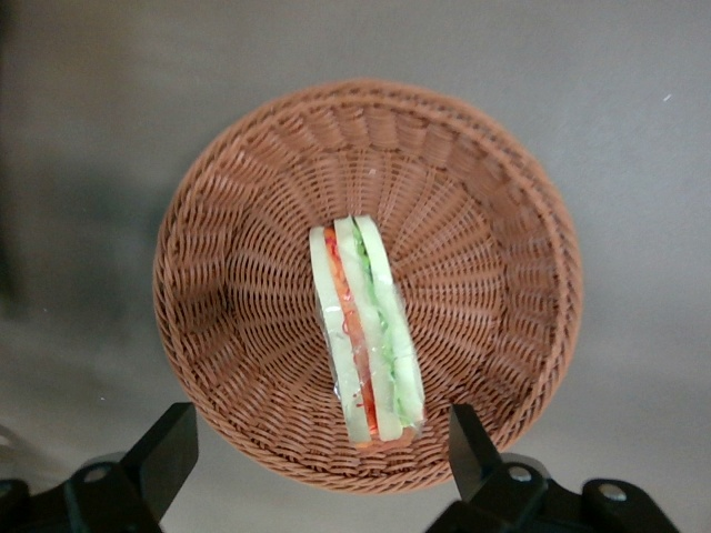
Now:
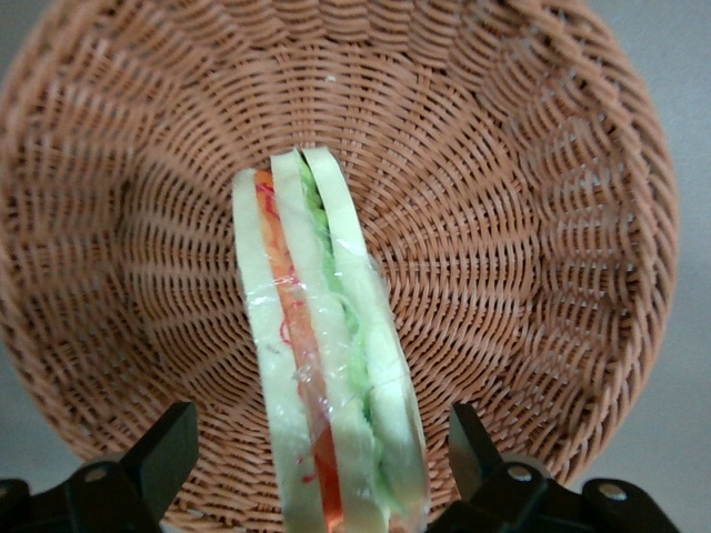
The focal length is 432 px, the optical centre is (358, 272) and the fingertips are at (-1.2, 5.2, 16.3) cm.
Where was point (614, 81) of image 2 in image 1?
[540, 190]
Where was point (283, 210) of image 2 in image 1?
[343, 255]
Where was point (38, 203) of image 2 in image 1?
[189, 244]
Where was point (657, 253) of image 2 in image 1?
[568, 289]
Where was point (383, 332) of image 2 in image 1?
[402, 329]
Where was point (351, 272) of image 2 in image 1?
[384, 295]
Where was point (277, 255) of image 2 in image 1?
[339, 283]
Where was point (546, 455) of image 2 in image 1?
[504, 418]
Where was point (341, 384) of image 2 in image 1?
[378, 356]
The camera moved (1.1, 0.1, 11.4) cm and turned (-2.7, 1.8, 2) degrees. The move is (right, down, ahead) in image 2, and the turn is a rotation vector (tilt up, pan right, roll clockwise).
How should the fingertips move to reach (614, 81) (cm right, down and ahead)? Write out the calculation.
Same point in image 1: (540, 190)
Lens distortion: small
Corrected for the turn = (540, 190) rotated by (2.7, -1.8, -2) degrees = (523, 164)
Shift in x = 523 − 614 = -91 px
Pixels from centre = 523 − 358 = 165 px
Depth = (focal length × move right − pixels from centre × move ahead) / shift = (432 × 1.1 − 165 × 11.4) / (-91) = (475.2 − 1881) / (-91) = -1405.8 / (-91) = 15.4 cm
Right of the camera = (x − centre x) × depth / focal length = (614 − 358) × 15.4 / 432 = 9.1 cm
Down from the camera = (y − centre y) × depth / focal length = (81 − 272) × 15.4 / 432 = -6.8 cm
Offset = (right, down, depth) − fingertips = (9.1, -6.8, 15.4) − (-1.2, 5.2, 16.3) = (10.3, -12.0, -0.9) cm
Between the fingers? no
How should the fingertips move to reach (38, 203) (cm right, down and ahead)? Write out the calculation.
Same point in image 1: (189, 244)
Lens distortion: small
Corrected for the turn = (189, 244) rotated by (2.7, -1.8, -2) degrees = (171, 229)
Shift in x = 171 − 38 = 133 px
Pixels from centre = 171 − 358 = -187 px
Depth = (focal length × move right − pixels from centre × move ahead) / shift = (432 × 1.1 − (-187) × 11.4) / 133 = (475.2 − (-2131.8)) / 133 = 2607 / 133 = 19.6 cm
Right of the camera ≈ -14.7 cm
Down from the camera ≈ -3.1 cm
Offset = (right, down, depth) − fingertips = (-14.7, -3.1, 19.6) − (-1.2, 5.2, 16.3) = (-13.5, -8.3, 3.3) cm
Between the fingers? no
